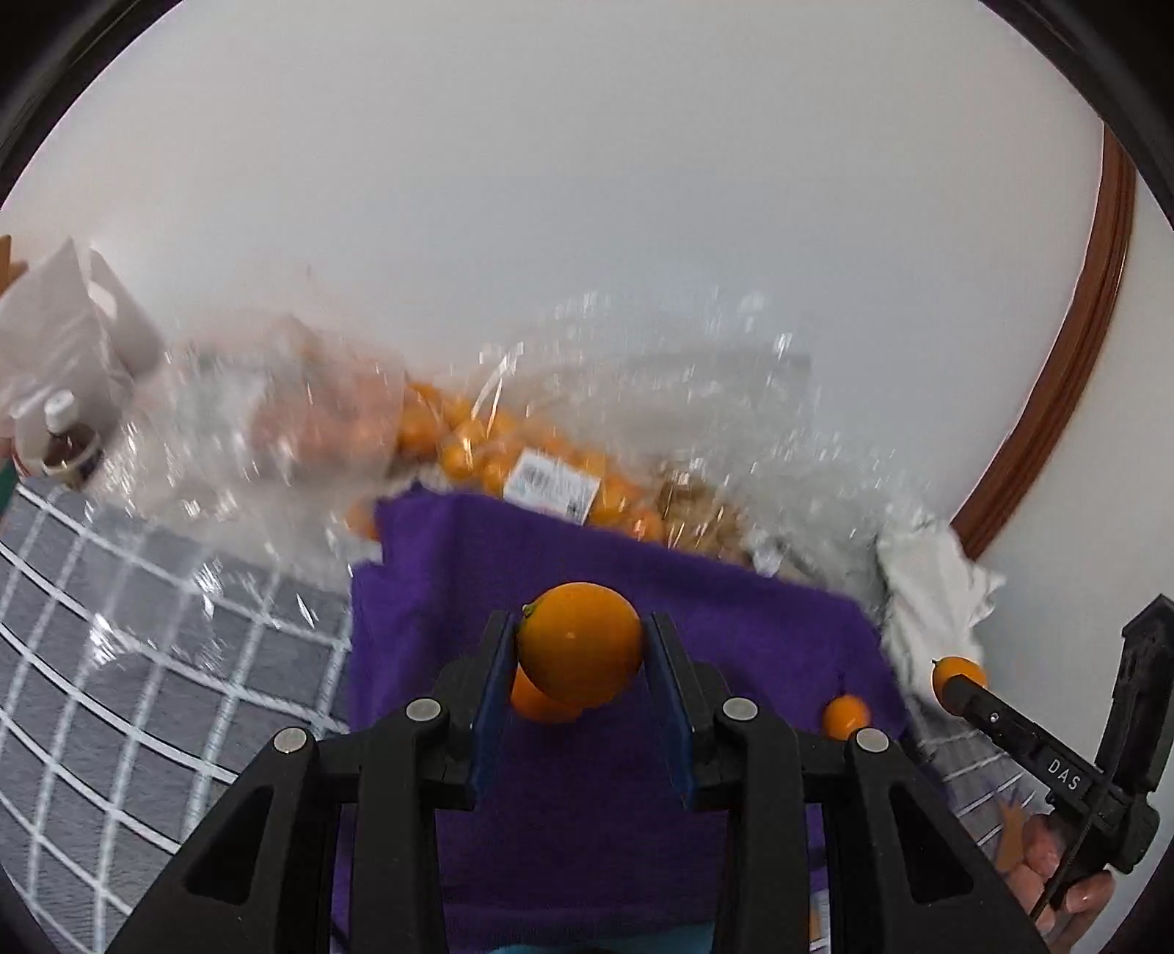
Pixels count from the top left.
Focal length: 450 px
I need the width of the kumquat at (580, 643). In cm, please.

3.4

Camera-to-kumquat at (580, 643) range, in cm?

10.8

